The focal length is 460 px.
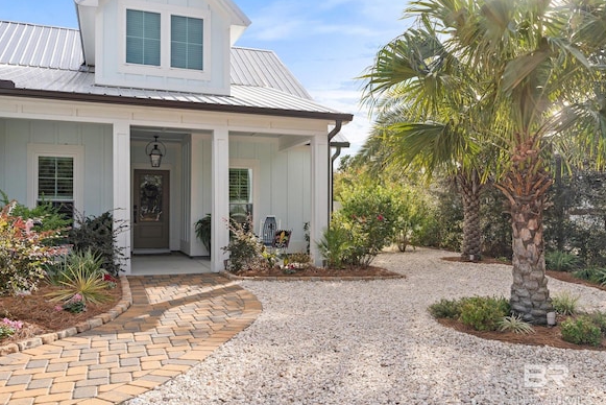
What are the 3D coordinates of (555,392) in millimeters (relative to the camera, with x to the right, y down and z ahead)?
(2036, 1537, 3716)

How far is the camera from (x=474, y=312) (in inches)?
217

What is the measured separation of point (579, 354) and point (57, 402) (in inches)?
189

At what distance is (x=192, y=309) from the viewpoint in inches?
245

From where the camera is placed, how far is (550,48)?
5.06 metres

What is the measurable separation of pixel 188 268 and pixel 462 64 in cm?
675

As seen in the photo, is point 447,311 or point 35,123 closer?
point 447,311

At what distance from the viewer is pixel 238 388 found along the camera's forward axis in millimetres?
3600

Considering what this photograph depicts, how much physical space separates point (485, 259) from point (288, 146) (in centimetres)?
608

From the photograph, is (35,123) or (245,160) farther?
(245,160)

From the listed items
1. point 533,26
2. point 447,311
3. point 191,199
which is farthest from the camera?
point 191,199

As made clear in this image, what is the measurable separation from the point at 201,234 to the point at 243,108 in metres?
3.87

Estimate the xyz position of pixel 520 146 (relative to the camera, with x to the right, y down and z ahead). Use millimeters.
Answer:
(2696, -689, 5743)

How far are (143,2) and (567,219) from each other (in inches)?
431

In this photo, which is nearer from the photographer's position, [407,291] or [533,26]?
[533,26]

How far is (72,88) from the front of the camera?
8782 mm

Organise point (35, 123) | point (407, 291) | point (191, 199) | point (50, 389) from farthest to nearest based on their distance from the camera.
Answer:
1. point (191, 199)
2. point (35, 123)
3. point (407, 291)
4. point (50, 389)

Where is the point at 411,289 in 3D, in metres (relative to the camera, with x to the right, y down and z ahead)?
(1.89, 1.52, 8.02)

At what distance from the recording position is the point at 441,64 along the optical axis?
5.81 m

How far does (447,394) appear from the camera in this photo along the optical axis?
3.61 metres

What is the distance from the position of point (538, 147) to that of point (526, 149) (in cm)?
20

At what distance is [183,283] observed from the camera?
8123 mm

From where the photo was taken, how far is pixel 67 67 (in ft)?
37.2
